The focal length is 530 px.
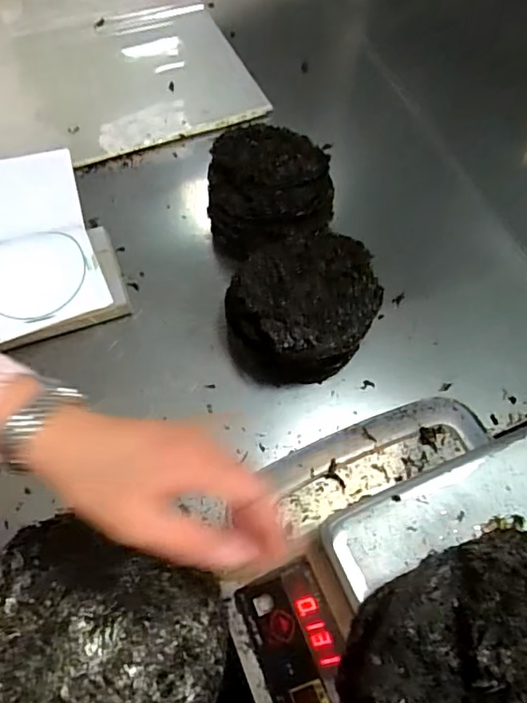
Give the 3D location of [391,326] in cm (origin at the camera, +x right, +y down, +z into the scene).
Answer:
(20.2, -4.0, 82.8)

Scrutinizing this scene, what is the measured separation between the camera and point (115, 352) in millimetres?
790

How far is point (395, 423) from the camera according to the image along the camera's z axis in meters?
0.580

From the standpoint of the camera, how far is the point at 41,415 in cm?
29.9

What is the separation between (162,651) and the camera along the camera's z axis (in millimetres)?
394

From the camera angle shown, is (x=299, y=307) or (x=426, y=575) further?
(x=299, y=307)

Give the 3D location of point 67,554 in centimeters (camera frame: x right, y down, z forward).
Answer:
(-15.8, 16.3, 42.3)

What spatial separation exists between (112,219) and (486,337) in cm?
64.1

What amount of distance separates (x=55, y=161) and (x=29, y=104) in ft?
0.782

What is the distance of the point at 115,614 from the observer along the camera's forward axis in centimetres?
40.4

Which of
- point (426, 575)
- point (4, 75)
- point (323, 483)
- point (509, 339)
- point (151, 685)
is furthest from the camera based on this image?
point (4, 75)

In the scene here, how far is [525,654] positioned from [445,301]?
0.615 m

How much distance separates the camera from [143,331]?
2.670 ft

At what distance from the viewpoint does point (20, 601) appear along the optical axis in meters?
0.399

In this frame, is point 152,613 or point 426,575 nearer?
point 426,575

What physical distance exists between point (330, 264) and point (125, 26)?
30.67 inches

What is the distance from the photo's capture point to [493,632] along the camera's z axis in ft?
0.984

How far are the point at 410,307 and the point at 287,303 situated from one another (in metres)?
0.241

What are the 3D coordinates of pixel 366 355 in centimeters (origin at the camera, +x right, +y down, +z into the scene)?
(15.5, 0.5, 79.6)

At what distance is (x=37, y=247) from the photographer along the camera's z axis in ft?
2.658

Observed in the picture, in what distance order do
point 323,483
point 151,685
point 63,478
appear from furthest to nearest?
point 323,483
point 151,685
point 63,478

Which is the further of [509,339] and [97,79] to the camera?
[97,79]

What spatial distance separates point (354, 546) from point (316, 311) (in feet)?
1.225
